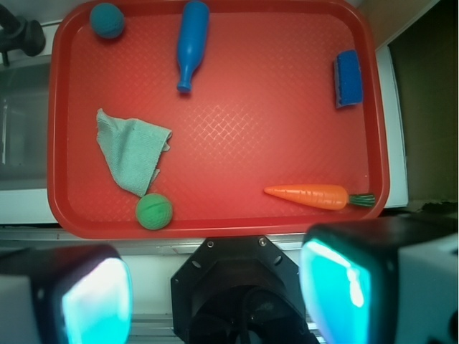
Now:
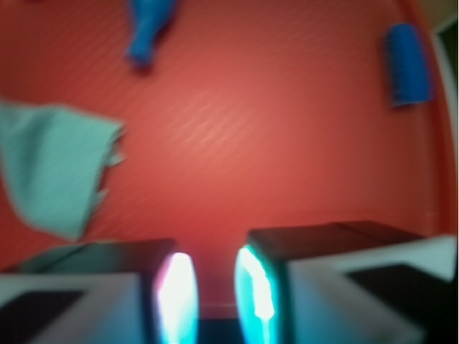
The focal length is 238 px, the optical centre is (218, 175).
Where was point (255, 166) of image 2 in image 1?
[251, 150]
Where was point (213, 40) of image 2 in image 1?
[222, 72]
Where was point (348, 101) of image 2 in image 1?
[310, 106]
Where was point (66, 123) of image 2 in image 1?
[139, 128]
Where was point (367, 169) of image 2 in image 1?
[323, 149]
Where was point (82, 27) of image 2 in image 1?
[140, 66]
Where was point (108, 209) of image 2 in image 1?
[163, 178]
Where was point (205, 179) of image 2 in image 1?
[220, 158]
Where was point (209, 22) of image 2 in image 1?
[219, 60]
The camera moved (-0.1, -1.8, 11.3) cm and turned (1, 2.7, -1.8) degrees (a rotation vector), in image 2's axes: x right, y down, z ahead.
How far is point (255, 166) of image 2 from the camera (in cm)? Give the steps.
Same point in image 1: (251, 150)
Lens distortion: small
Without the rotation = (251, 150) rotated by (-1, -2.7, 1.8) degrees = (240, 155)
Shift in x = 240 − 255 = -15 px
Pixels from centre = 240 − 218 = 22 px
Depth = (focal length × move right − pixels from centre × move ahead) ÷ shift = (238 × (-0.1) − 22 × 11.3) ÷ (-15) = (-23.8 − 248.6) ÷ (-15) = -272.4 ÷ (-15) = 18.2 cm
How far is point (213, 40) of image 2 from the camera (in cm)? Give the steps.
Same point in image 1: (222, 72)
Lens distortion: small
Without the rotation = (222, 72) rotated by (-1, -2.7, 1.8) degrees = (214, 77)
Shift in y = 77 − 40 = 37 px
Pixels from centre = 77 − 175 = -98 px
Depth = (focal length × move down − pixels from centre × move ahead) ÷ shift = (238 × (-1.8) − (-98) × 11.3) ÷ 37 = (-428.4 − (-1107.4)) ÷ 37 = 679 ÷ 37 = 18.4 cm
